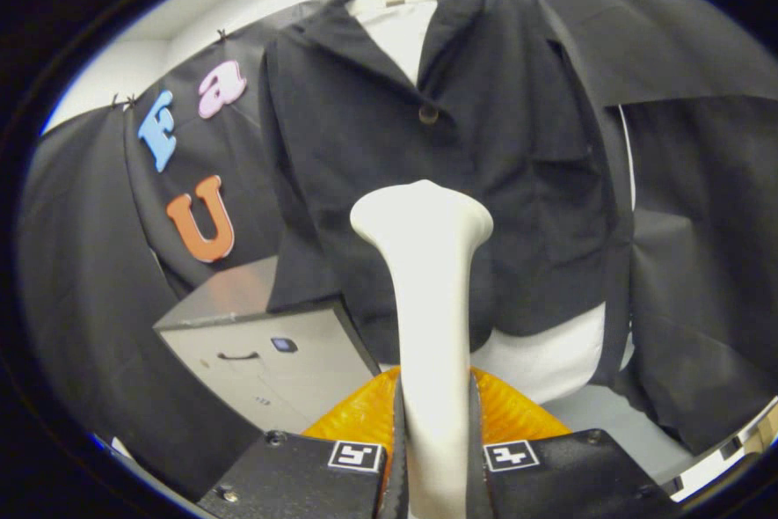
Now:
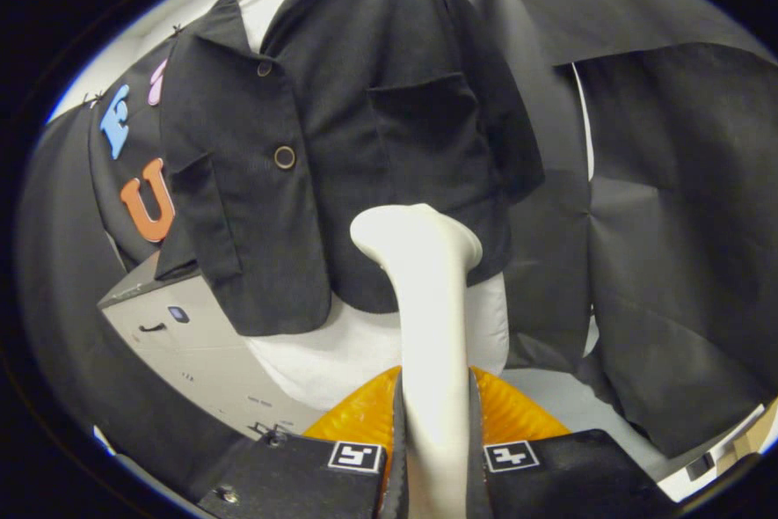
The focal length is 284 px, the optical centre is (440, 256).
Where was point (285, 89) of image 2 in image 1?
[459, 143]
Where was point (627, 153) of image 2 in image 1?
[665, 187]
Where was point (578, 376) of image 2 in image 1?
[614, 389]
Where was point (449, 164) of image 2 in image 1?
[581, 222]
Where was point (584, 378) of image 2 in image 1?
[619, 390]
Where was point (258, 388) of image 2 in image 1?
hidden
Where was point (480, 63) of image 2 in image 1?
[591, 134]
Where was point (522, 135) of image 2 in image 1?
[609, 190]
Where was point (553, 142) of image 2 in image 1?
hidden
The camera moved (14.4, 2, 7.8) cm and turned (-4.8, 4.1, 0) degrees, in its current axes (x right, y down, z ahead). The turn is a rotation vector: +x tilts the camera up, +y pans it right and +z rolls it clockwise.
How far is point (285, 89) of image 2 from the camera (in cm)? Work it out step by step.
In image 1: (459, 143)
Lens distortion: too large to triangulate
Depth by eye ≈ 19.4 cm
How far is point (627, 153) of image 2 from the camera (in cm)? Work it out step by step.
In image 1: (665, 187)
Lens distortion: too large to triangulate
Depth by eye ≈ 55.0 cm
